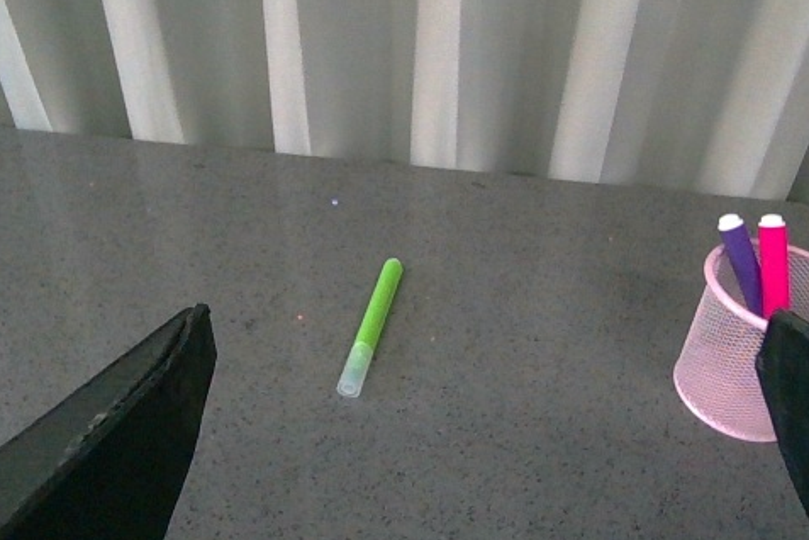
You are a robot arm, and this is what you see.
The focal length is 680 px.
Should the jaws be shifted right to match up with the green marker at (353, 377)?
no
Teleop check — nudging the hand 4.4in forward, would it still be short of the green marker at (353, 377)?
yes
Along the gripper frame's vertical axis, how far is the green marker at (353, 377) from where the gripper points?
down: 10.2in
